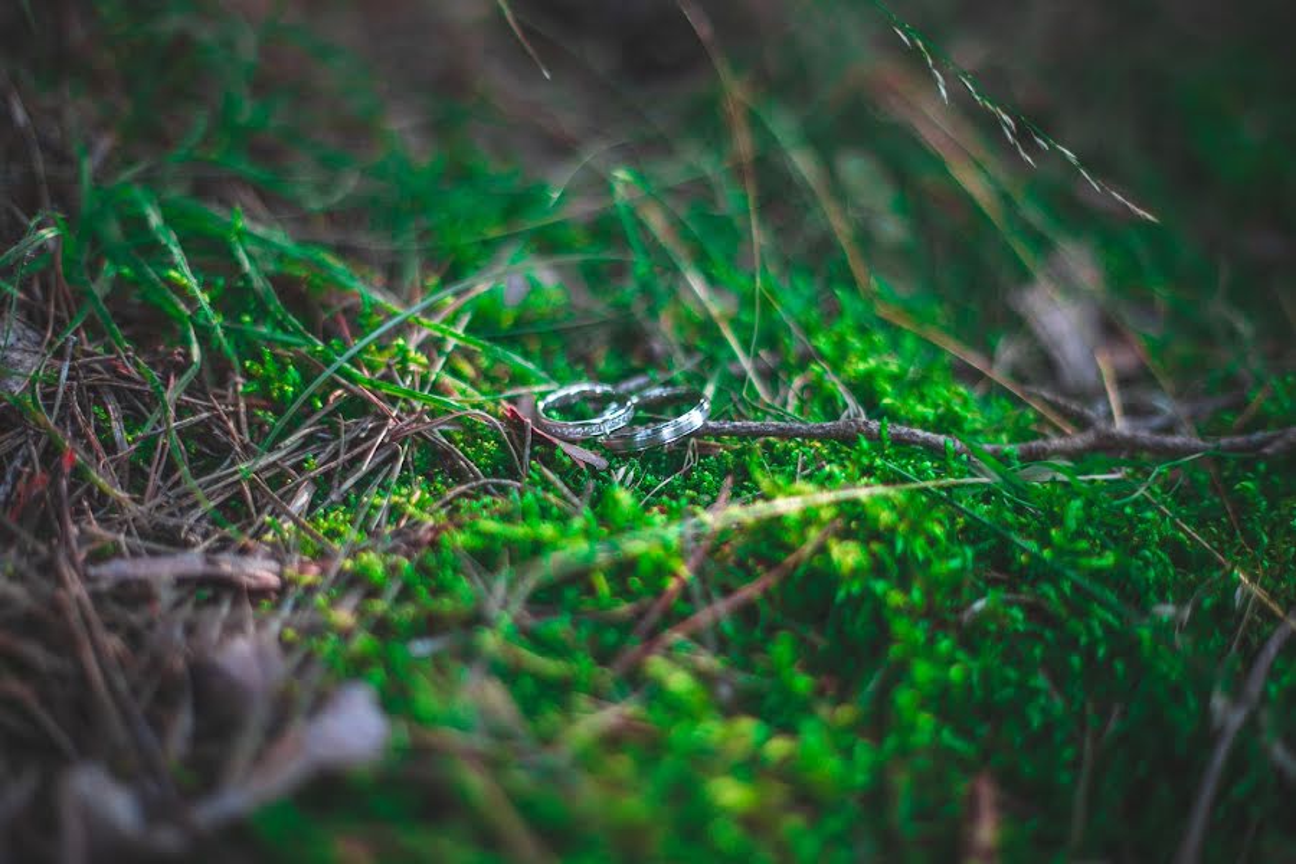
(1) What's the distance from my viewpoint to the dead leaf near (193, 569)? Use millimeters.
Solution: Its depth is about 138 mm.
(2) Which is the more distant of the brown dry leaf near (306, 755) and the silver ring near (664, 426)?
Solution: The silver ring is farther.
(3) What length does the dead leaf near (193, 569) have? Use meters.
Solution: Around 0.030 m, longest side.
